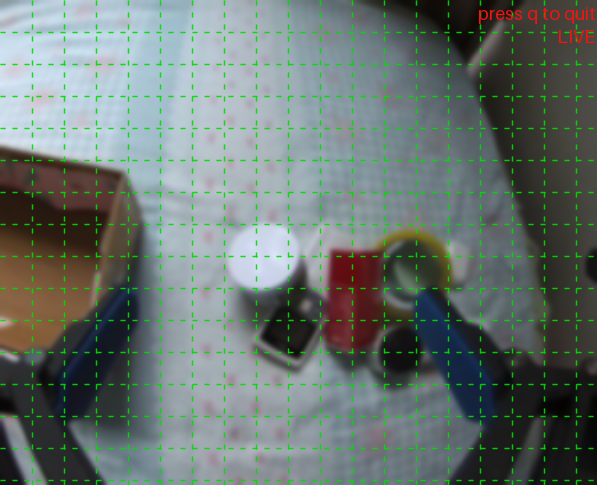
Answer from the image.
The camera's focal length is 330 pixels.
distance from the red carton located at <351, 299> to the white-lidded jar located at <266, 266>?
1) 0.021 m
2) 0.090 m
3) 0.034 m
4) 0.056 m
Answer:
2)
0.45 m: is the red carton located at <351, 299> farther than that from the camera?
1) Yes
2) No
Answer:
2)
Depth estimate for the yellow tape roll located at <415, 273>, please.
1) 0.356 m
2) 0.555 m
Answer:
1)
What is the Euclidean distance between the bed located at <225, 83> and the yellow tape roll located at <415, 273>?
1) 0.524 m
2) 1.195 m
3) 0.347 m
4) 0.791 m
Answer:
3)
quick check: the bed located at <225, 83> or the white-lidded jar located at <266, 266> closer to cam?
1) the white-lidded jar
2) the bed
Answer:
1)
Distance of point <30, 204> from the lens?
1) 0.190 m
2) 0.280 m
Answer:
2)
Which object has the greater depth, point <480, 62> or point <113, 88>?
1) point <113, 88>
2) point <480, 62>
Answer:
2)
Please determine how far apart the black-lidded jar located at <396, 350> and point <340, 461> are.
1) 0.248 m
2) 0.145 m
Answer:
2)
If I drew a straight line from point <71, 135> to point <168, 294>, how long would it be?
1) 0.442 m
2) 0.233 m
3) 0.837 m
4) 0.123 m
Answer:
2)
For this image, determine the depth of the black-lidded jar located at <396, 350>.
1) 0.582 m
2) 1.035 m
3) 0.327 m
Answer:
3)
